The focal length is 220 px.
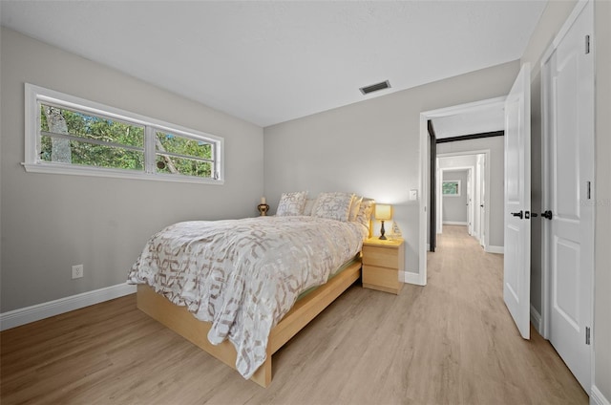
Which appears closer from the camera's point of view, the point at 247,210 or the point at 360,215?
the point at 360,215

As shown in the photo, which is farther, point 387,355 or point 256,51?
point 256,51

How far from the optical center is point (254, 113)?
3643mm

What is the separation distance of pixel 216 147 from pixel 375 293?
10.2 feet

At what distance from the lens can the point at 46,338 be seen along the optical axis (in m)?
1.69

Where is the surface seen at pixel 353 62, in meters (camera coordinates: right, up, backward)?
(0.50, 1.46, -2.33)

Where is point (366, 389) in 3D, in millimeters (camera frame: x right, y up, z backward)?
(333, -1024, -1222)

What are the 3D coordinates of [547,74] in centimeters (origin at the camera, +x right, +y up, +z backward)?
(178, 94, -164)

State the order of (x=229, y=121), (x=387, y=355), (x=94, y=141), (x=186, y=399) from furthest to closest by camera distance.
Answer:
(x=229, y=121) > (x=94, y=141) > (x=387, y=355) > (x=186, y=399)

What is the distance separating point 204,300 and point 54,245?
1.78m

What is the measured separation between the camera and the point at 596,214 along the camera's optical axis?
1097 millimetres

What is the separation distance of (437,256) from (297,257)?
360cm

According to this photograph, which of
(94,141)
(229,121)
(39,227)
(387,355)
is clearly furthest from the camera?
(229,121)

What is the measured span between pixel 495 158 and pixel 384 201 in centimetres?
327

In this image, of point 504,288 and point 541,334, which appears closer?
point 541,334

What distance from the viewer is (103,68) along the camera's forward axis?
2.35 m

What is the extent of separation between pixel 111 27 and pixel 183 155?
1514 millimetres

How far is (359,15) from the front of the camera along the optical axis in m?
1.74

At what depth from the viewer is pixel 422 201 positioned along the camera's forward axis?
280 cm

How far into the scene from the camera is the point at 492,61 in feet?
7.61

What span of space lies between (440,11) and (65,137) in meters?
3.52

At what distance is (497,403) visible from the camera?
1.12 metres

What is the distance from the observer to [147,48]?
6.88 feet
